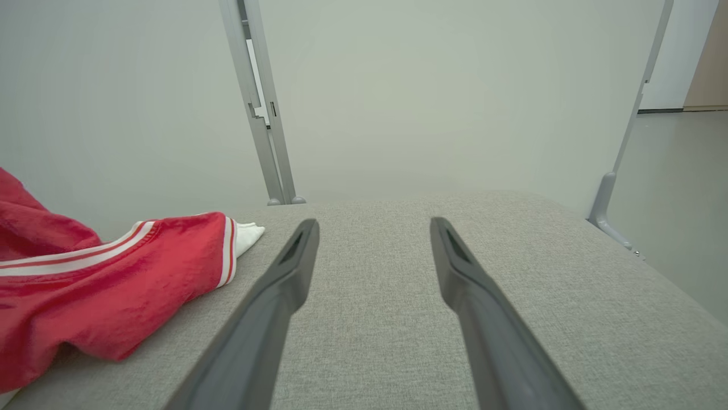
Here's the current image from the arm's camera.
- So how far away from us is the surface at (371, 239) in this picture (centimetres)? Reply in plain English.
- I'd estimate 35.9cm.
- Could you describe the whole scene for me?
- Two grey gripper fingers reach over a flat surface covered in textured grey material. A red piece of fabric with white stripes lies at the left edge. Pale panels with metal supports stand behind the surface, and some floor shows at the far right.
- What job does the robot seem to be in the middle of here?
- Possibly handling or folding clothing
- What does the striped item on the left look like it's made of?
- Soft fabric
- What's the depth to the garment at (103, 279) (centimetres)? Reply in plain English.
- It's roughly 22.2cm from the lens.
